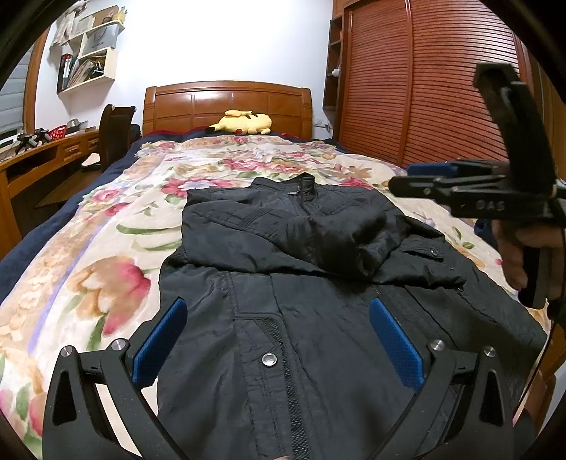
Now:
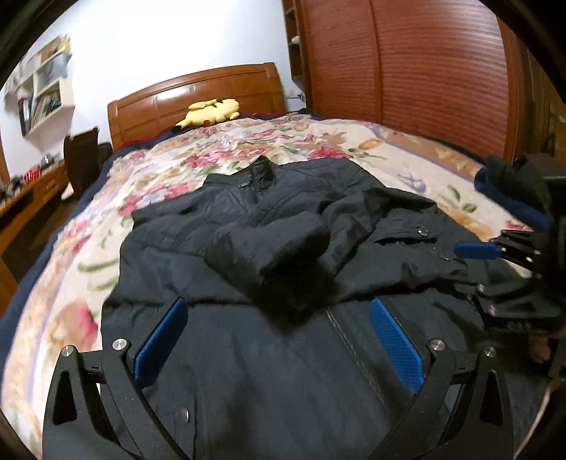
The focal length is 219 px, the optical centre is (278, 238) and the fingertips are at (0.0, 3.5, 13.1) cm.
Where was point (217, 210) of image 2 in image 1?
[274, 207]
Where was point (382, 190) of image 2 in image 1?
[407, 219]
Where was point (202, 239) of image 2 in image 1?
[268, 226]
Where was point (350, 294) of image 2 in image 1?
[390, 280]
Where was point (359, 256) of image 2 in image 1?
[393, 257]
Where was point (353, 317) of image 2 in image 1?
[393, 295]
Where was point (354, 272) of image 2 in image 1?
[392, 266]
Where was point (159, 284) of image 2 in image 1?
[230, 253]
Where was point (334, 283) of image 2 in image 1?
[380, 270]
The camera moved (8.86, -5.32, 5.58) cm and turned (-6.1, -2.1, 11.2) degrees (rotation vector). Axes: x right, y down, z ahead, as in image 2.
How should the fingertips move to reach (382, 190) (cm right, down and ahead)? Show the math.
Same point in image 1: (407, 219)
Lens distortion: too large to triangulate
Estimated depth ≈ 28.8 cm
Right of the camera ≈ 15.1 cm
Down from the camera ≈ -7.0 cm
Offset = (right, down, depth) - fingertips = (15.1, -7.0, 28.8) - (0.0, 3.5, 13.1) = (15.1, -10.5, 15.7) cm
Between the fingers? no
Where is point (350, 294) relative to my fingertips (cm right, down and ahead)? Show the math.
Same point in image 1: (390, 280)
Lens distortion: large, but it mostly cancels out here
Without the rotation = (390, 280) rotated by (6.1, 2.1, -11.2) degrees = (403, 234)
Parallax in y = 234 - 294 = -60 px
Pixels from centre = 234 - 238 = -4 px
Depth = (focal length * move down - pixels from centre * move ahead) / parallax = (219 * (-5.32) - (-4) * 5.58) / (-60) = (-1165.08 - (-22.32)) / (-60) = -1142.76 / (-60) = 19.0 cm
Right of the camera ≈ 6.6 cm
Down from the camera ≈ 5.2 cm
Offset = (right, down, depth) - fingertips = (6.6, 5.2, 19.0) - (0.0, 3.5, 13.1) = (6.6, 1.7, 5.9) cm
Between the fingers? no
